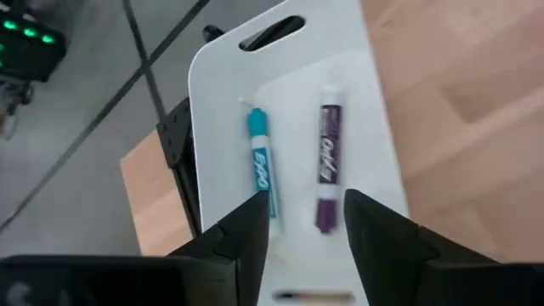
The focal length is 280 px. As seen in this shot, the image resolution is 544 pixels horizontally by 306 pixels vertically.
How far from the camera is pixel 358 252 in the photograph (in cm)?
8.9

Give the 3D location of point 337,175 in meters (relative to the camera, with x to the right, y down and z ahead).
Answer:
(0.054, 0.017, 0.237)

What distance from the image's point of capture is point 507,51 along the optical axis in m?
0.191

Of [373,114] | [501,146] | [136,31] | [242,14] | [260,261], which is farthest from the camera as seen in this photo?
[136,31]

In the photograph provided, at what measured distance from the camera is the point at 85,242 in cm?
200.9

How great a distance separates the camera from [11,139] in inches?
119.31

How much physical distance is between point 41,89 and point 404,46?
3.661 m

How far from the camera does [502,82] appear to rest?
19.1 cm

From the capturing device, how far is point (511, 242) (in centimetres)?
17.9

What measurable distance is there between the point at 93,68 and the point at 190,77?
2.622 metres

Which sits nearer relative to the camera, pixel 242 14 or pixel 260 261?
pixel 260 261

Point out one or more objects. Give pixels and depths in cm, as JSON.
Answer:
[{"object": "purple marker", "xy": [327, 166], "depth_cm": 23.7}, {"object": "teal marker", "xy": [257, 161], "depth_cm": 26.2}]

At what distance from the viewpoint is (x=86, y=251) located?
199.2 centimetres

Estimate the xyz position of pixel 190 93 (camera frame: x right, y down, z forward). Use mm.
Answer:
(-70, -51, 229)

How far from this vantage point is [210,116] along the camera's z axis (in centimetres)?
23.9

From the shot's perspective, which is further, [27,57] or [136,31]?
[27,57]

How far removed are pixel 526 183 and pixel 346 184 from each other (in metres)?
0.119

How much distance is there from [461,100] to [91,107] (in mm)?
2640
